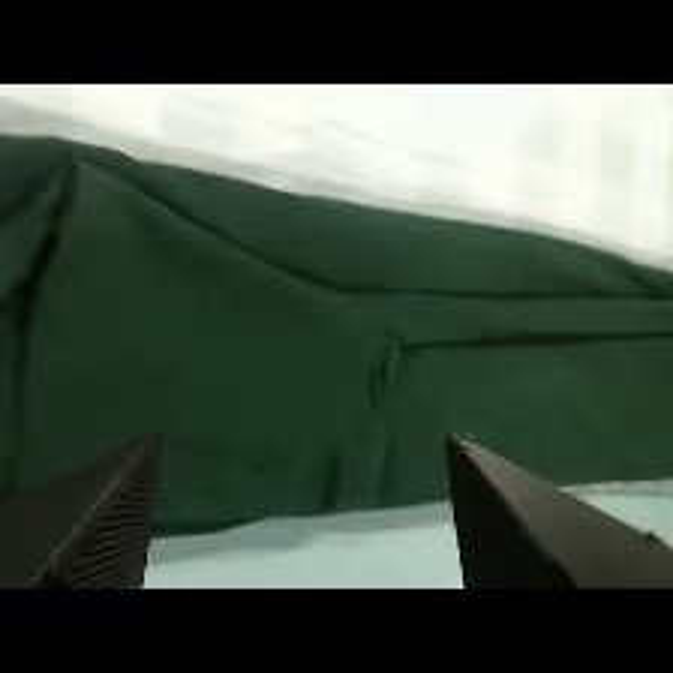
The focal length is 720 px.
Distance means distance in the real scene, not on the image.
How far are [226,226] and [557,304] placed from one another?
230 millimetres

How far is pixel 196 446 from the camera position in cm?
33.0

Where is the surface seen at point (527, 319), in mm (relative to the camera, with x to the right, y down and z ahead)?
(132, -17, 446)

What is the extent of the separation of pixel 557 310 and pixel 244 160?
0.224m

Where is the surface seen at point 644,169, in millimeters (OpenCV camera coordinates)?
(241, -130, 526)

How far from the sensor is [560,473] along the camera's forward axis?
459 mm

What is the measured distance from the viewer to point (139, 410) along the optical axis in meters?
0.320

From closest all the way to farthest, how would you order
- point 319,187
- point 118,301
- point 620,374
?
point 118,301
point 319,187
point 620,374

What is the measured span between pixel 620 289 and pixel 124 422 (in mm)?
350

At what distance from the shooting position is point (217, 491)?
1.104ft

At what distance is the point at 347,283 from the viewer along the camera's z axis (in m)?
0.382

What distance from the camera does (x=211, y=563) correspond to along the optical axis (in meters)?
0.343

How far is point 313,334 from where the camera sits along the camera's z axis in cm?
36.3

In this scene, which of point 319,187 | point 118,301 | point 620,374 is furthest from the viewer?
point 620,374

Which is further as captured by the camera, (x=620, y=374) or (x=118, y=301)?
(x=620, y=374)

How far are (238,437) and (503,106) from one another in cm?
27.8

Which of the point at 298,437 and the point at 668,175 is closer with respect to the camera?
the point at 298,437

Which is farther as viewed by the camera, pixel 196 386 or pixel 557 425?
pixel 557 425

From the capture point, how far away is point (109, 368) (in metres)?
0.314

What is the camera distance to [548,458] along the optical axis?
0.453m

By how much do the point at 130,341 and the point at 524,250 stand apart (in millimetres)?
255

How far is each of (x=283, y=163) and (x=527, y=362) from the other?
0.636 ft

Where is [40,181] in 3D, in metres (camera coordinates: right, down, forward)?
(-0.113, -0.069, 0.299)
